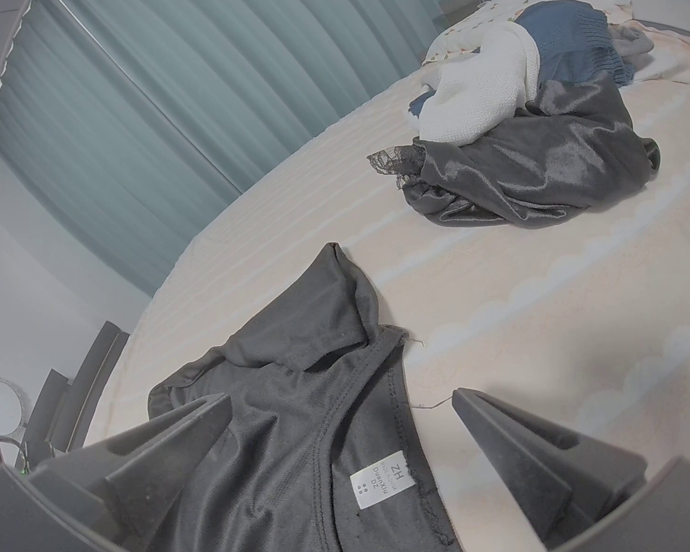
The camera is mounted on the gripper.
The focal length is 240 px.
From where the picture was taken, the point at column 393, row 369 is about 14.3 cm away.
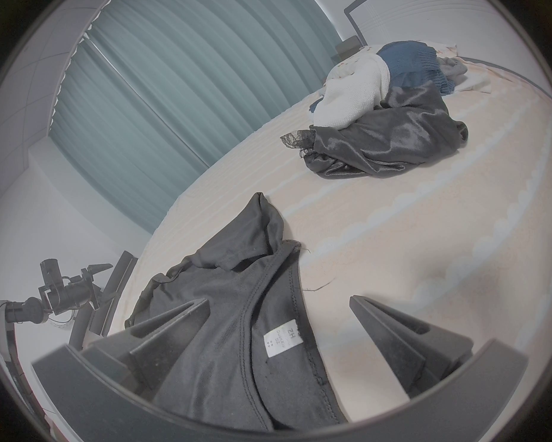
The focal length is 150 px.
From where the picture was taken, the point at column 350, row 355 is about 7.6 cm away.
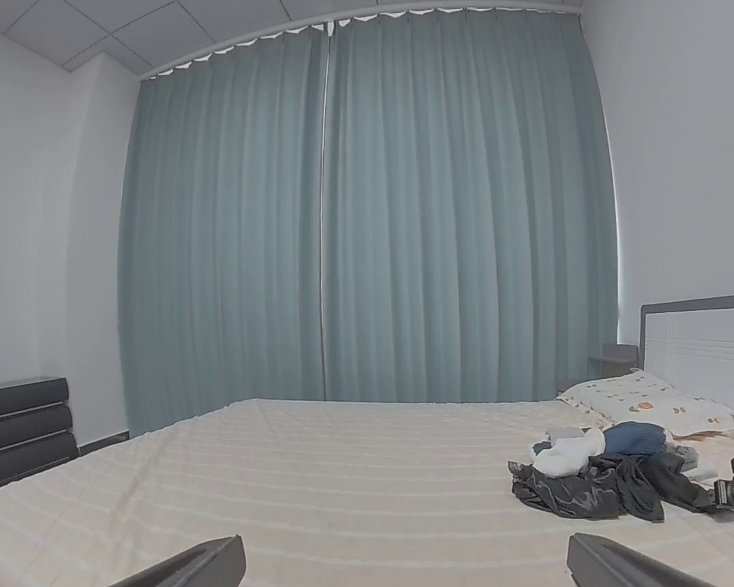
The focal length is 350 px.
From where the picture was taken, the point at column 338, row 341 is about 202.6 cm away.
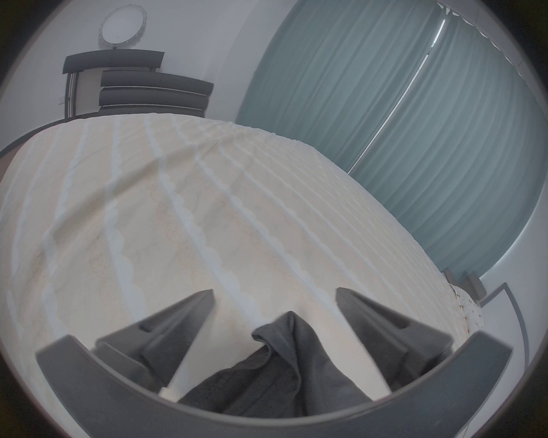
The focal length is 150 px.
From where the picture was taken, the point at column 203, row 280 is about 11.4 cm away.
